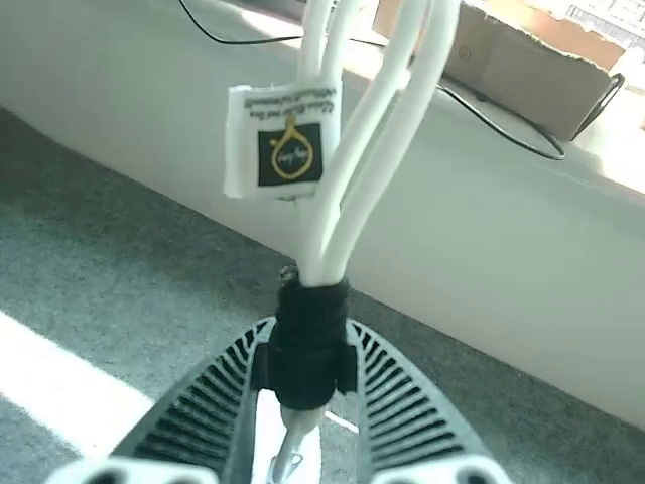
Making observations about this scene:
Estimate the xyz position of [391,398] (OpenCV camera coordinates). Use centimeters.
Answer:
(1.2, 3.3, 9.5)

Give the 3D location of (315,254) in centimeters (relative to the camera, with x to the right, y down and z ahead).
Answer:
(-0.5, 0.3, 11.1)

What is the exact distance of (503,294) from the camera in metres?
0.465

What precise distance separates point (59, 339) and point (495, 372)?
441 millimetres

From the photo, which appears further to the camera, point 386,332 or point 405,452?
point 386,332

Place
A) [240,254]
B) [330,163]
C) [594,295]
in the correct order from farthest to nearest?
[240,254] > [594,295] > [330,163]

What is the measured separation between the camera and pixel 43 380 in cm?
38.9

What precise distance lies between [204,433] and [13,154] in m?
0.655

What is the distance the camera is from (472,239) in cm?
44.3

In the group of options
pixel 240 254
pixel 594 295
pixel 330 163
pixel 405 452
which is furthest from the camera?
pixel 240 254

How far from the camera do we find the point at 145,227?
54.6 cm

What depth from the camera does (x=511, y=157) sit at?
37.2cm

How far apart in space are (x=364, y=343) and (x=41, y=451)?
35.8 centimetres

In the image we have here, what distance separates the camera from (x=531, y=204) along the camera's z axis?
0.396m

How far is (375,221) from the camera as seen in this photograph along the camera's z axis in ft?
1.566

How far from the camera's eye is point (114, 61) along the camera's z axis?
0.495 m

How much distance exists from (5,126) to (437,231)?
1.976 ft

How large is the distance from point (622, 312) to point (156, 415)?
44.9 centimetres

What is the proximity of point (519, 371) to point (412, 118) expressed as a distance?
1.579 feet

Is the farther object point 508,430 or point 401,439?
point 508,430

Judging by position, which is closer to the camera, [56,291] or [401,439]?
[401,439]

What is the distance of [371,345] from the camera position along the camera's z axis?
0.114 meters

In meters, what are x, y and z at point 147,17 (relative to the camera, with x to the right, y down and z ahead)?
(-0.183, -0.219, 0.445)
